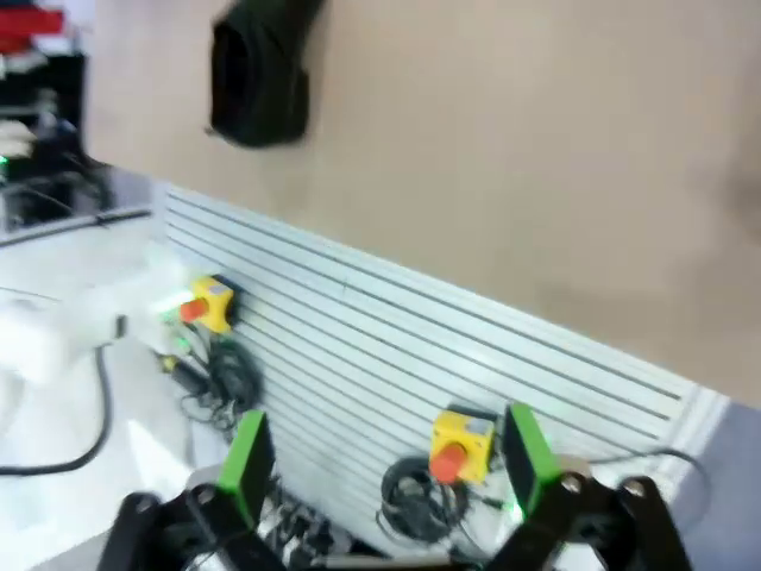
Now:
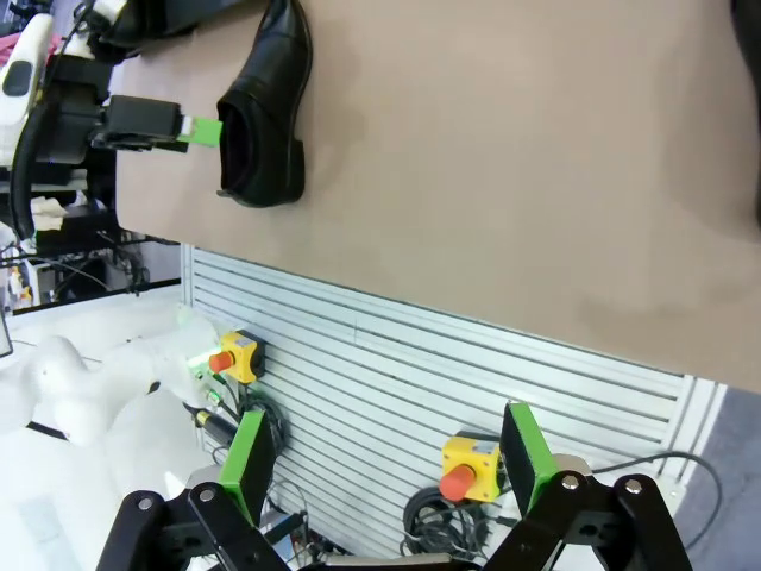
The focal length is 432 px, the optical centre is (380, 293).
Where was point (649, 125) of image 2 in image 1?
[722, 125]
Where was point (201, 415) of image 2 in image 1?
[169, 361]
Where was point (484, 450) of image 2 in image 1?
[477, 430]
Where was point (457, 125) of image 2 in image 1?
[504, 80]
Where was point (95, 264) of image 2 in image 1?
[62, 187]
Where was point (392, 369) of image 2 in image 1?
[380, 331]
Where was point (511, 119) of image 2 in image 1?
[571, 85]
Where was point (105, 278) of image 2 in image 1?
[70, 202]
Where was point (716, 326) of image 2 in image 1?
[750, 347]
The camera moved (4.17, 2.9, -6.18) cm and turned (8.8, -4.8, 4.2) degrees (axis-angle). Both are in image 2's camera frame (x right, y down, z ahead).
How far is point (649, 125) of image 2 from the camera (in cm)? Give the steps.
In image 1: (722, 125)
Lens distortion: too large to triangulate
Depth by eye ≈ 28.5 cm
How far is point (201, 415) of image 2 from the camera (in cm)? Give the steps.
In image 1: (169, 361)
Lens distortion: too large to triangulate
Depth by eye ≈ 98.0 cm
